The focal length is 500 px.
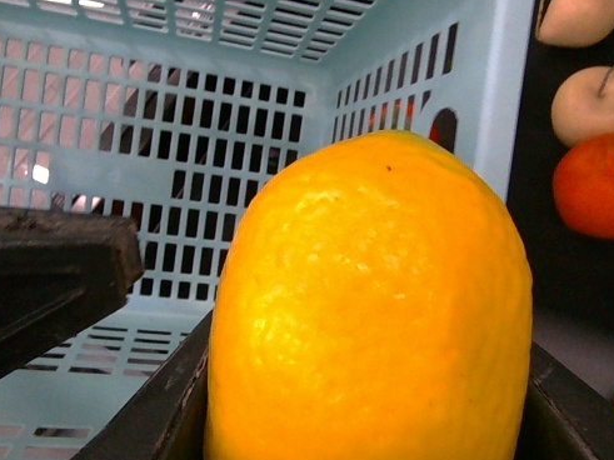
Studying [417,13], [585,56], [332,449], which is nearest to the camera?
[332,449]

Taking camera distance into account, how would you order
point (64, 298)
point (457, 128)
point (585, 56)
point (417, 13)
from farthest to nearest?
point (585, 56) → point (417, 13) → point (457, 128) → point (64, 298)

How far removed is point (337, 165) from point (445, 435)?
0.04m

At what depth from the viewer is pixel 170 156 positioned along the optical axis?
1.210ft

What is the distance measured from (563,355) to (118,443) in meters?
0.46

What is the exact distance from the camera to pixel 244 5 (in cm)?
29.6

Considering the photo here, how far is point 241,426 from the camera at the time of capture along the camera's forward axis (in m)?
0.07

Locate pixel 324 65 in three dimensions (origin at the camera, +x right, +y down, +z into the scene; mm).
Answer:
(13, -126, 377)

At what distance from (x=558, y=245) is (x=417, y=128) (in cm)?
28.9

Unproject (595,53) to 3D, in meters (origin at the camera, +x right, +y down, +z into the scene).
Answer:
(0.334, -0.205, 0.563)

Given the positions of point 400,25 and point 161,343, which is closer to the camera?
point 400,25

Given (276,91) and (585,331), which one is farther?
(585,331)

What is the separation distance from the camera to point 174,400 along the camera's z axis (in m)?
0.07

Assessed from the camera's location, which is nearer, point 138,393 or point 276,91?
point 138,393

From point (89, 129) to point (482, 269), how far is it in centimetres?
35.4

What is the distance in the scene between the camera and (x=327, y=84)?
38.9 cm

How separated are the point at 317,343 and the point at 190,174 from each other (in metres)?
0.33

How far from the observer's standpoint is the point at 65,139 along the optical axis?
1.170 feet

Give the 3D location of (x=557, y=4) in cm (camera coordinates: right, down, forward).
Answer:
(28.5, -25.8, 55.4)

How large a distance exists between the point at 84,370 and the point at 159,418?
279 mm

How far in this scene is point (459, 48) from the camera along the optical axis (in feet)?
0.78

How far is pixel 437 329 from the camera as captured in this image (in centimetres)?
6.2

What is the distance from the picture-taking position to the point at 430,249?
0.209 ft
